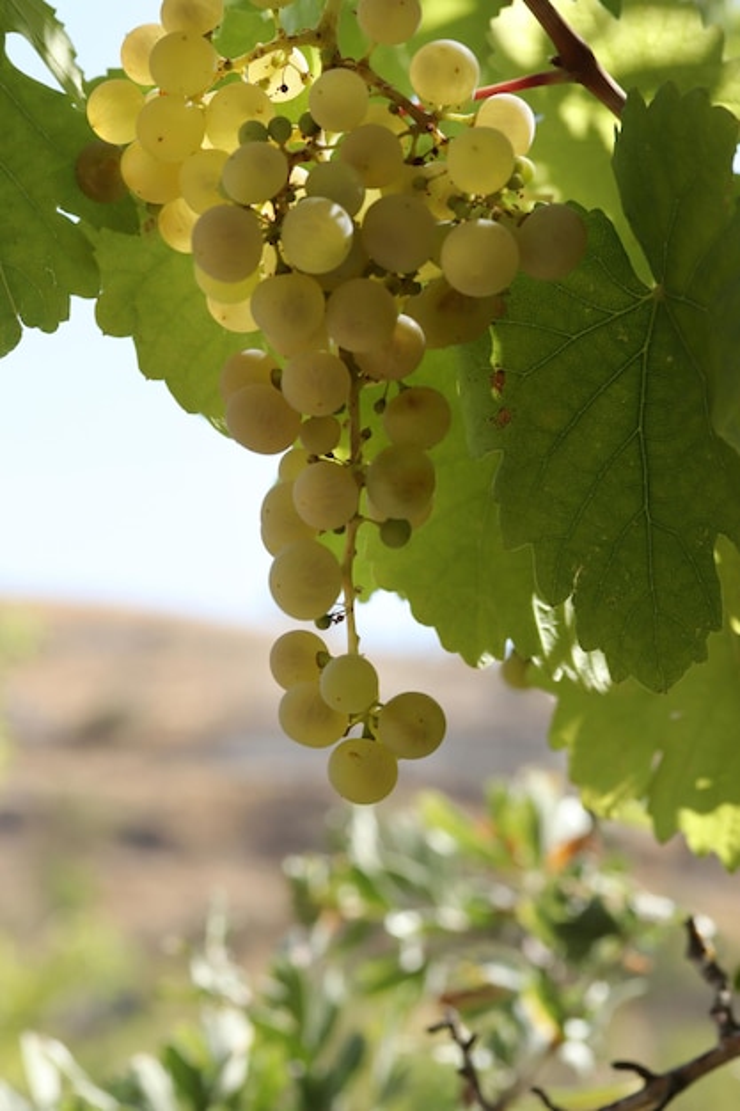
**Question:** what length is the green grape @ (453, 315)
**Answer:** Somewhere around 2.0 cm.

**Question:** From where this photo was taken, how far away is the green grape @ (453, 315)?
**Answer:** 47.3 cm, roughly.

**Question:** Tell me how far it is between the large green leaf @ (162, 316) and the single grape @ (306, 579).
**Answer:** Close to 10.9 cm.

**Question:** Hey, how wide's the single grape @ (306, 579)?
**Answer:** Looks like 1.5 cm.

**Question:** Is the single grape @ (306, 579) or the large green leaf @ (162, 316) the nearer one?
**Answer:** Going with the single grape.

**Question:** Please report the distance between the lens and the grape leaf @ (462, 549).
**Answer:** 55.9 cm from the camera.

